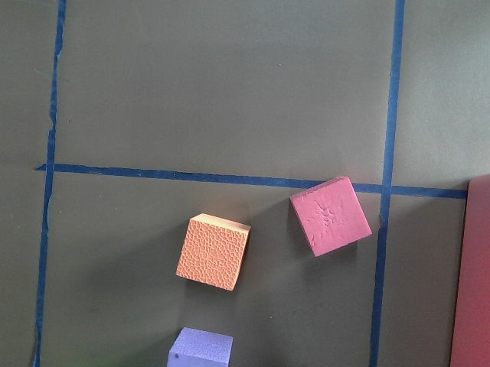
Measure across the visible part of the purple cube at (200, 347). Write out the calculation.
True span ≈ 6.4 cm
Edges: (171, 347), (230, 347)
Apparent span = 230 − 171 = 59 px
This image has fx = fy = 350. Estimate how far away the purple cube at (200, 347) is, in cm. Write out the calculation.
Depth = focal length × true span ÷ apparent span = 350 × 6.4 ÷ 59 = 38.0 cm
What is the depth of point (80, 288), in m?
0.427
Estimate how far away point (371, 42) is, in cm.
40.0
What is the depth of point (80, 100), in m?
0.427
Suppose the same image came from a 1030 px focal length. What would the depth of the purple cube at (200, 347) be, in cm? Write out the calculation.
Depth = focal length × true span ÷ apparent span = 1030 × 6.4 ÷ 59 = 111.7 cm
